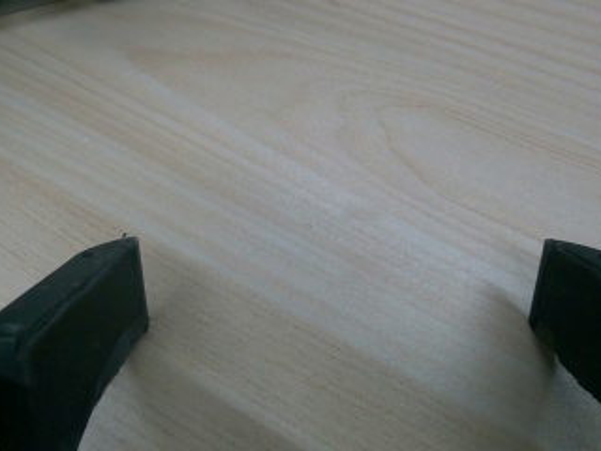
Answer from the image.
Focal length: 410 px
**Please tell me the depth of the surface at (476, 66) as seen from the camera.**
about 5.4 inches

**What depth would a depth sensor at the camera report for the surface at (400, 414)?**
about 3.5 inches

**How far away does the surface at (539, 19) sit from the point where this was shot?**
about 5.8 inches

**Report the point-to-point distance between the surface at (476, 66) and the surface at (109, 341).**
about 5.4 inches

**How much distance separates the camera from the surface at (481, 320)?**
about 3.9 inches

